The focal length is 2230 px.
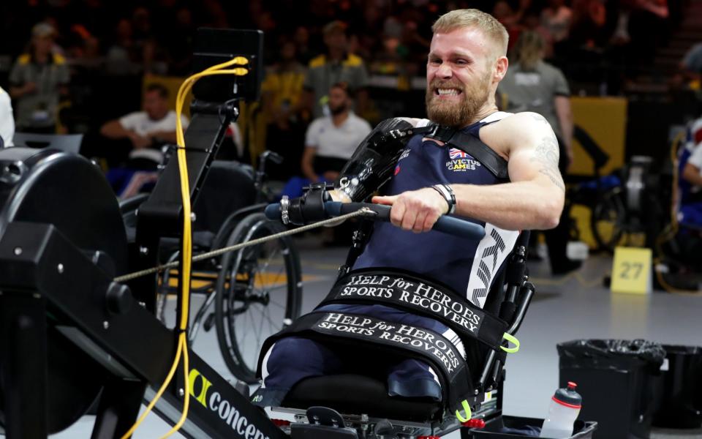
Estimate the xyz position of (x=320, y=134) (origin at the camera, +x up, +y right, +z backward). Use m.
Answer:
(0.68, -0.24, -17.89)

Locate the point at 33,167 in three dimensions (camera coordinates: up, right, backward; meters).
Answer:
(0.09, -0.57, -3.99)

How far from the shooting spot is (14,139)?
944 cm

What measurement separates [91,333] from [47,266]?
0.79 ft

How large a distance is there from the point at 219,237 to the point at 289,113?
37.8 feet

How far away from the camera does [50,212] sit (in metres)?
4.02

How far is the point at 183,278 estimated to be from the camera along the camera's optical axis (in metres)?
4.44

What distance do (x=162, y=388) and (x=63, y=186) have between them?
1.56 feet

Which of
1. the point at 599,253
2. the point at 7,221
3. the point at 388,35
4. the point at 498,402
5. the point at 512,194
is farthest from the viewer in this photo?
the point at 388,35

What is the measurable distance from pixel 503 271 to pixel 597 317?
21.0ft

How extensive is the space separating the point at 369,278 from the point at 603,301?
7.79 meters

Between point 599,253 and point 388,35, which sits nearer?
point 599,253

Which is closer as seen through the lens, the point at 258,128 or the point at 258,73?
the point at 258,73

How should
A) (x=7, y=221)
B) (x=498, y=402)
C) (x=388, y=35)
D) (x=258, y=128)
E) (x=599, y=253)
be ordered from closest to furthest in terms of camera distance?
(x=7, y=221)
(x=498, y=402)
(x=599, y=253)
(x=258, y=128)
(x=388, y=35)

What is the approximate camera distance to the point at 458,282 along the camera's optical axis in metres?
5.55

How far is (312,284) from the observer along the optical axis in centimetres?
1390

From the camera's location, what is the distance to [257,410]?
5051 mm

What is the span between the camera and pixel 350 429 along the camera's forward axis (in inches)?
194

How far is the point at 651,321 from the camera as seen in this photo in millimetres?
11984

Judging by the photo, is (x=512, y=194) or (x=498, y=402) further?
(x=498, y=402)

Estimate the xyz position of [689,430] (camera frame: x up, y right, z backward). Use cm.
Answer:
(-77, 124, -818)

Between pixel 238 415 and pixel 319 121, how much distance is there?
1304cm

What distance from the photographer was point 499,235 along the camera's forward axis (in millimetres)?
5641
